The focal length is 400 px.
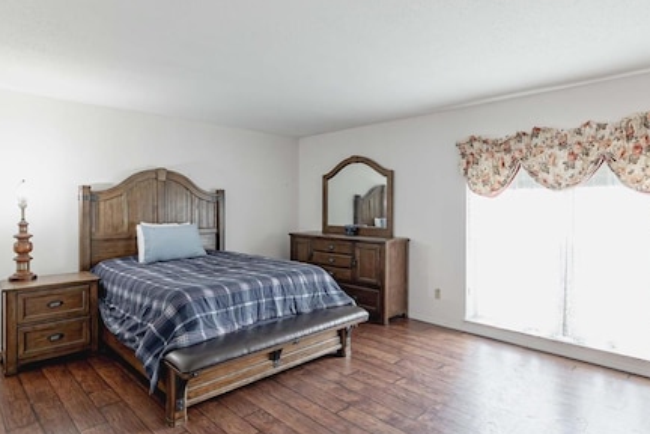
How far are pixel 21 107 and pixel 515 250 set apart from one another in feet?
15.8

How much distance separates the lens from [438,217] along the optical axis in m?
4.41

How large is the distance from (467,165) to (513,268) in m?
1.11

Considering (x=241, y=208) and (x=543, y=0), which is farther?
(x=241, y=208)

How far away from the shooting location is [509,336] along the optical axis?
3.88 m

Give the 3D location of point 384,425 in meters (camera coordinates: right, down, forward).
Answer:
(0.35, 1.23, 2.41)

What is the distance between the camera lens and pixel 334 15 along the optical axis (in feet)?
7.10

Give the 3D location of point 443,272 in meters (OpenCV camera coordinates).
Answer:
(1.29, 0.59, 4.39)

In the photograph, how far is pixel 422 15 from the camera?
7.09ft

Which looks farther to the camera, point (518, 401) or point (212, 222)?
point (212, 222)

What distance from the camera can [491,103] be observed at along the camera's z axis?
3960 mm

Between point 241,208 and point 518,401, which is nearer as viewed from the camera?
point 518,401

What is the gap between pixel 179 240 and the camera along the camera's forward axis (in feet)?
13.7

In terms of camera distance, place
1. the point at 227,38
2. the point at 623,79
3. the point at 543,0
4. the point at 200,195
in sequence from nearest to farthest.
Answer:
the point at 543,0 → the point at 227,38 → the point at 623,79 → the point at 200,195

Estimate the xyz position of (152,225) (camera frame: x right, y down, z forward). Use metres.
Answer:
(-1.79, 0.08, 4.15)

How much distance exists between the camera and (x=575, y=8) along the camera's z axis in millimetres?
2080

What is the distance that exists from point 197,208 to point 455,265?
3035 mm

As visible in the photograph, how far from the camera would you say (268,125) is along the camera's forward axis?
5142 millimetres

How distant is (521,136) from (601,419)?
234 centimetres

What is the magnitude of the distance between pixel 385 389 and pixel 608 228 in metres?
2.25

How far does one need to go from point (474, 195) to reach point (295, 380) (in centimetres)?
257

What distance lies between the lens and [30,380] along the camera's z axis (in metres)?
2.99

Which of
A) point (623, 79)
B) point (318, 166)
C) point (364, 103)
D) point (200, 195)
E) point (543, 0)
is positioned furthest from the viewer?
point (318, 166)
